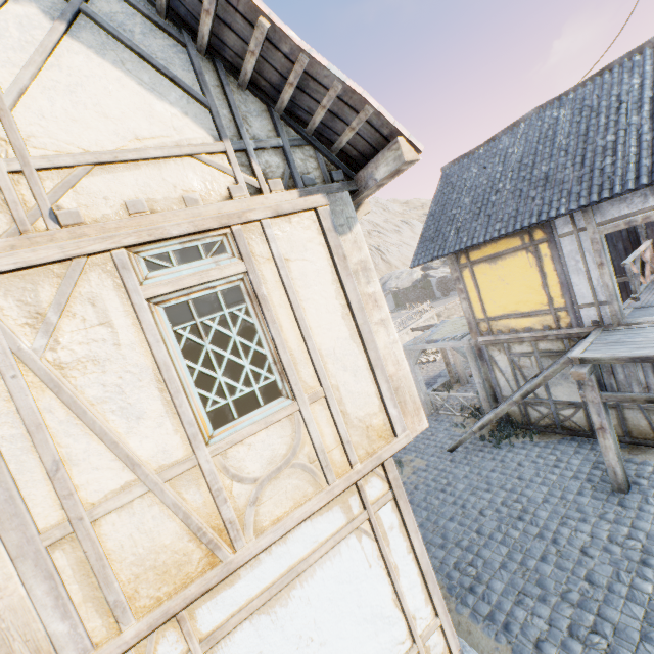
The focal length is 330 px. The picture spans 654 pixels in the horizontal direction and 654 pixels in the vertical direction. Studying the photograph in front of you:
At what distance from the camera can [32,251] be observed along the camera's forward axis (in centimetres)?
235

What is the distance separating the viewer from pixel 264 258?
10.6 feet

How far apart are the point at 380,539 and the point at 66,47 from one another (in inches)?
221

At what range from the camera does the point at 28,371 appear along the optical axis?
7.63 ft

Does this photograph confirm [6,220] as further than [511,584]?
No

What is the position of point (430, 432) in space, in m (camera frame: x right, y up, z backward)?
(3.76, -3.84, -11.87)

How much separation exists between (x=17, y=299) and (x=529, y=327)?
33.5 feet

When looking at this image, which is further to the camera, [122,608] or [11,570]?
[122,608]

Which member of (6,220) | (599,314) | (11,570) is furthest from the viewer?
(599,314)

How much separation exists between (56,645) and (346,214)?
4.33 meters

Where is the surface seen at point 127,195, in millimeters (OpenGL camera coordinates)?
(-1715, 1127, -2807)

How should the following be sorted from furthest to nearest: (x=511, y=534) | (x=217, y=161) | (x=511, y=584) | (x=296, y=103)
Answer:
(x=511, y=534), (x=511, y=584), (x=296, y=103), (x=217, y=161)

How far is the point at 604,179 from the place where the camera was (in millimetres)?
6625

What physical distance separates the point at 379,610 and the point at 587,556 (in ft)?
15.3

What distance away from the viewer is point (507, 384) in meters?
10.1

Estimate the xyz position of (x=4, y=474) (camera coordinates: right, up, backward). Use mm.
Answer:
(-2163, -990, -2193)

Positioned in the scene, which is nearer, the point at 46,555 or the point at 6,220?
the point at 46,555

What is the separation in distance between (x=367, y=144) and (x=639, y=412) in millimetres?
8980

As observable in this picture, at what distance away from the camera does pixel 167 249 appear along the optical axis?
9.27ft

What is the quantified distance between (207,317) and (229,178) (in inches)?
56.1

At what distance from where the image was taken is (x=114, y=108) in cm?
282

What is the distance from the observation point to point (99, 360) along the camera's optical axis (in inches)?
99.6

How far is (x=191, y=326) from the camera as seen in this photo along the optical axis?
2.87 metres
